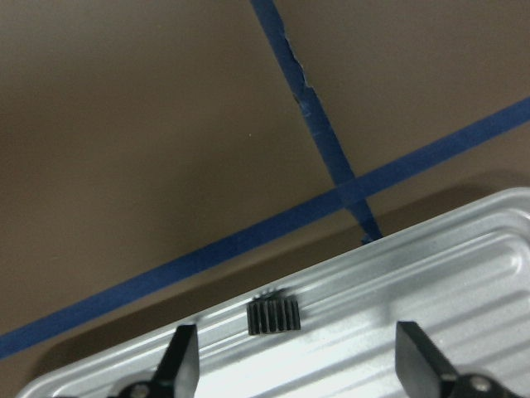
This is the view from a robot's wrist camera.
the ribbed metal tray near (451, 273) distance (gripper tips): 0.074 m
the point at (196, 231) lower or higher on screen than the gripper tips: higher
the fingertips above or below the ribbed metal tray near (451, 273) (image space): below
